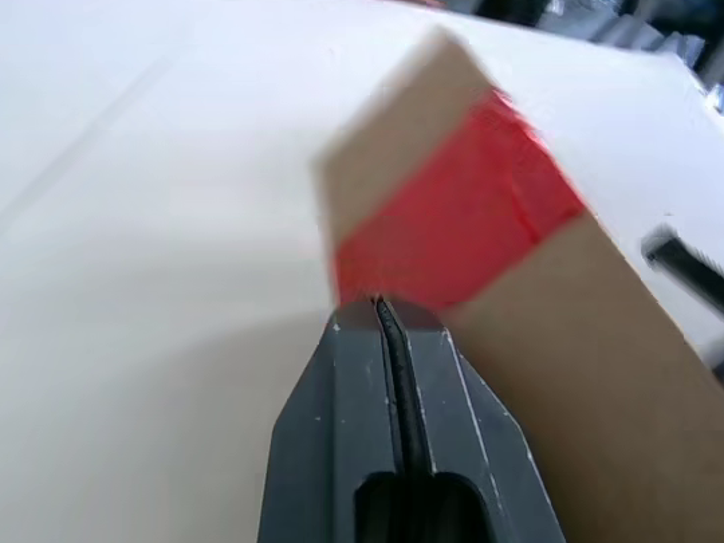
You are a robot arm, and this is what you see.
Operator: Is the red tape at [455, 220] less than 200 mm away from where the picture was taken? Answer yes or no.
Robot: Yes
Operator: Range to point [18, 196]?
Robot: 224 mm
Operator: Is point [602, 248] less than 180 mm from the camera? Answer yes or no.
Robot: Yes
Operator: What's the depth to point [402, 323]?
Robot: 76 mm
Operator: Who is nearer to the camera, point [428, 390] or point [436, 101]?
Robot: Point [428, 390]
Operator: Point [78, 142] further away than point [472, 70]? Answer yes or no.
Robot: Yes
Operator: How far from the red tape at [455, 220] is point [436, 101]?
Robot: 37 mm
